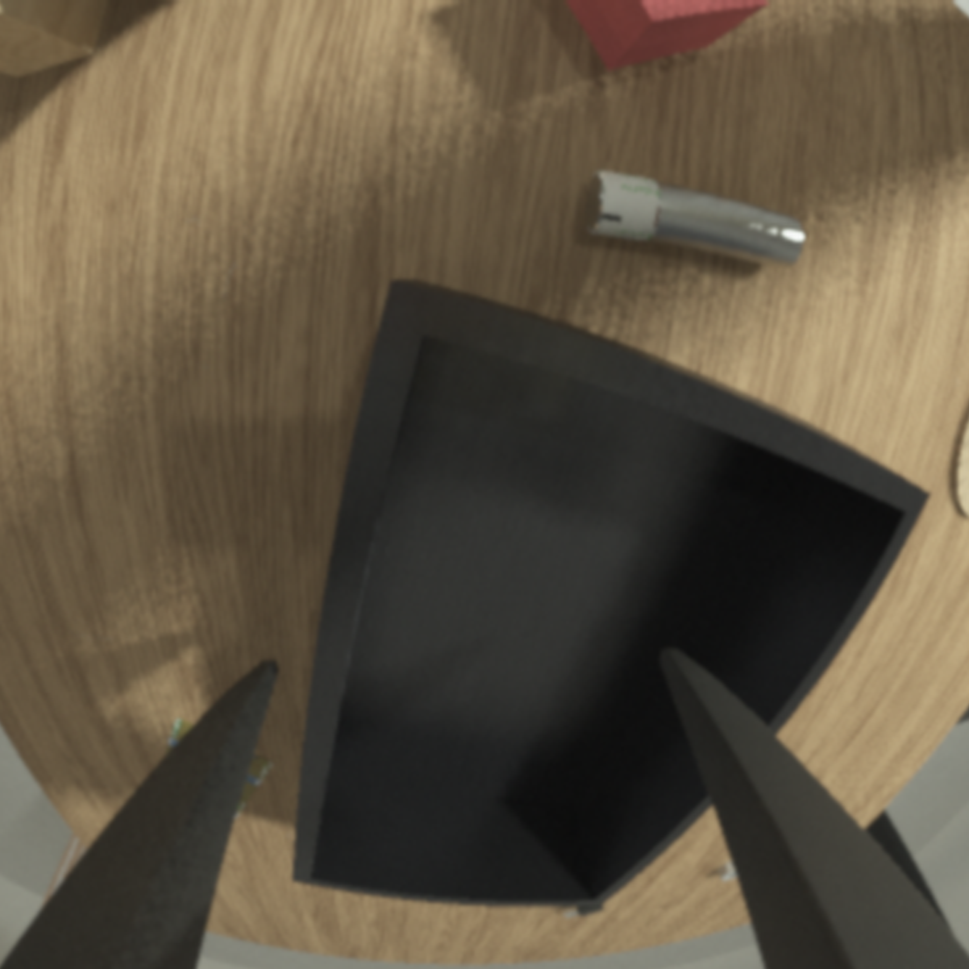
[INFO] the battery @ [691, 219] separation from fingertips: 137 mm
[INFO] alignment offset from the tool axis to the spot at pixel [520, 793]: 27 mm right, then 137 mm down
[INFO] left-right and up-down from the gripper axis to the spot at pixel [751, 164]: 91 mm right, then 146 mm up
